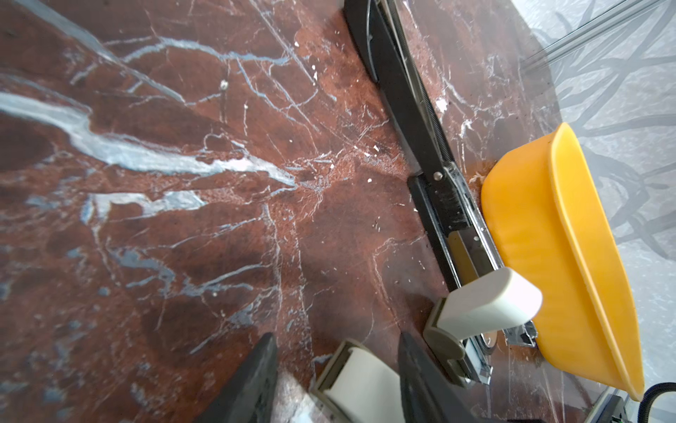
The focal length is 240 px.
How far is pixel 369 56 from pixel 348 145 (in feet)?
0.225

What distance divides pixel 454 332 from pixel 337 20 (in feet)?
0.699

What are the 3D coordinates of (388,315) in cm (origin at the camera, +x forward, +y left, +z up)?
(15.0, -3.3, -6.2)

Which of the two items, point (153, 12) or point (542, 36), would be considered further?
point (542, 36)

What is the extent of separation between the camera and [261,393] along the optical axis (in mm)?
77

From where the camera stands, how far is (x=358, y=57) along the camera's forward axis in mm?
180

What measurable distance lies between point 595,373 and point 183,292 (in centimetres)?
34.4

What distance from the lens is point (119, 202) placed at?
0.284 feet

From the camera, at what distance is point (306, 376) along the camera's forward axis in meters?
0.113

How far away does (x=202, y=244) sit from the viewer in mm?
99

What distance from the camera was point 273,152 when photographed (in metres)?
0.126

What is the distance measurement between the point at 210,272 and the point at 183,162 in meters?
0.045

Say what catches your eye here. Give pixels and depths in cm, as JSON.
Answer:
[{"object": "cream block", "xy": [360, 381], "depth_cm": 9.9}]

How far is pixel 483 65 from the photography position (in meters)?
0.336

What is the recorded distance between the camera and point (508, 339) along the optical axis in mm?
181

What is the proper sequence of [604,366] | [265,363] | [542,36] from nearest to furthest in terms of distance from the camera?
[265,363]
[604,366]
[542,36]

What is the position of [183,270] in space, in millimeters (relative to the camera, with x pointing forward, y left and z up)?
(94, 61, -22)

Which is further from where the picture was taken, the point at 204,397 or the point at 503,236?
the point at 503,236
